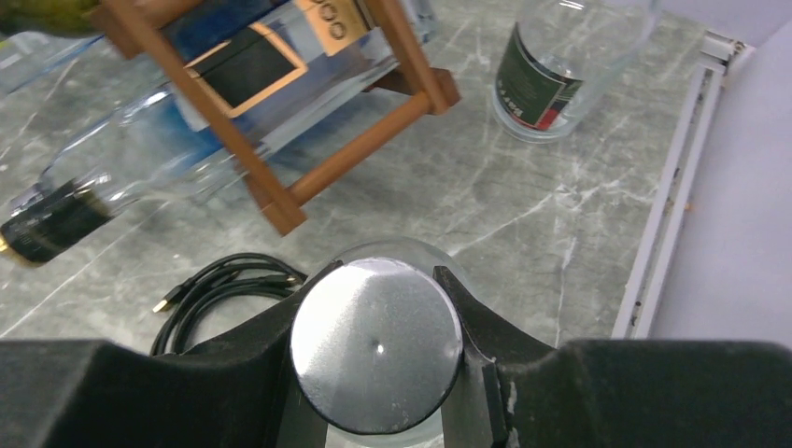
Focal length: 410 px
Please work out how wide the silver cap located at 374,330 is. around 34 mm
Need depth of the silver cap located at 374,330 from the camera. around 81 mm
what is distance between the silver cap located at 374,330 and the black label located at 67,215 around 227 mm
